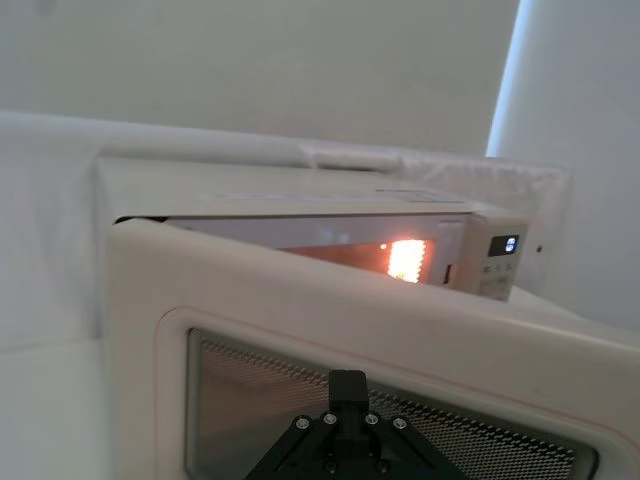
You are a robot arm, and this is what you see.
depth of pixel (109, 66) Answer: 53.3cm
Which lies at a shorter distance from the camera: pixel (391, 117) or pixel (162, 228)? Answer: pixel (162, 228)
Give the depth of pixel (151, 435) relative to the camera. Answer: 26.6cm
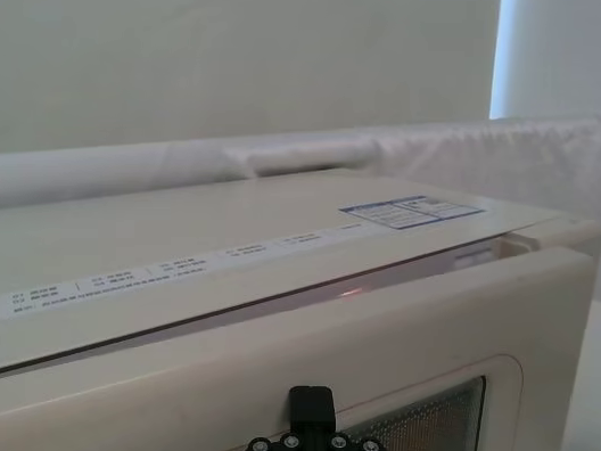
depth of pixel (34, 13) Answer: 43.5cm
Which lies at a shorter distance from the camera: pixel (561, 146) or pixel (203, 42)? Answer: pixel (203, 42)
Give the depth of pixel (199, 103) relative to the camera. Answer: 54.4cm
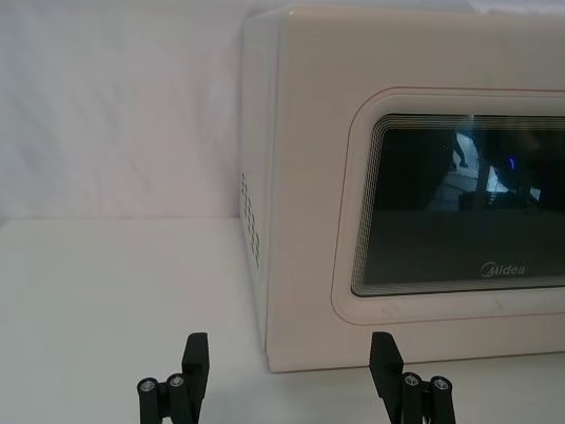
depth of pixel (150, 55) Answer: 47.9cm
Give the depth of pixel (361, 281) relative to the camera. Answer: 28.3cm
